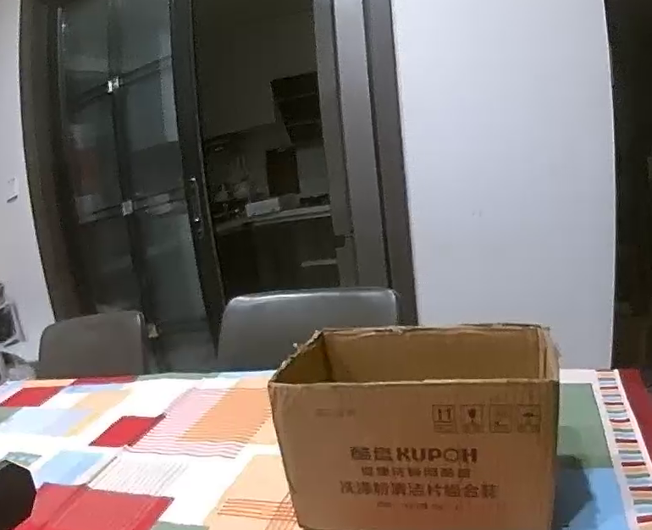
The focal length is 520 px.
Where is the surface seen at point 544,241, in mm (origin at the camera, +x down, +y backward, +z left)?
(-85, -1383, -604)

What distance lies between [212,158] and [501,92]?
3.200 metres

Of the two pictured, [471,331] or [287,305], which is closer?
[471,331]

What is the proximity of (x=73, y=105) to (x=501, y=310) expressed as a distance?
1.855 metres

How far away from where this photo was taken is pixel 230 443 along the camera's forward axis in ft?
2.096

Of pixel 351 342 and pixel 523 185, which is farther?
pixel 523 185

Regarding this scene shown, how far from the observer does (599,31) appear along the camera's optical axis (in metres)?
1.208

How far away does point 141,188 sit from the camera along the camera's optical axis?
6.279ft

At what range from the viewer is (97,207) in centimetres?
200.4

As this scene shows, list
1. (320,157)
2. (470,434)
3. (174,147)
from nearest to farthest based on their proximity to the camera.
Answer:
(470,434)
(174,147)
(320,157)

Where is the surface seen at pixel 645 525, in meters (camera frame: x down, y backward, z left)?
(0.216, -0.347, -0.275)

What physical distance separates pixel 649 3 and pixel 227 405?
12.734ft

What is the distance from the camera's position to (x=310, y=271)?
147.70 inches

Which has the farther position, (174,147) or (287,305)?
(174,147)

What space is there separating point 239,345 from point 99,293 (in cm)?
139.3

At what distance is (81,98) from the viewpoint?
1928 millimetres

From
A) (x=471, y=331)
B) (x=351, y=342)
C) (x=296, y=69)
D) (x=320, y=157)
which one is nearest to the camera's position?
(x=471, y=331)

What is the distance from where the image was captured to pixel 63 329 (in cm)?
113.0

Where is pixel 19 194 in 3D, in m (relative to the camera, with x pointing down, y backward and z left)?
(-0.392, -1.991, 1.331)

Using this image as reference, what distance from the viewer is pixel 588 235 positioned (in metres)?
1.336

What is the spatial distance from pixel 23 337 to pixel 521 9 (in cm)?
233.7

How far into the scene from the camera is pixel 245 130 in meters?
3.964

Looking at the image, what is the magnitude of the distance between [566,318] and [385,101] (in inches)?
32.38
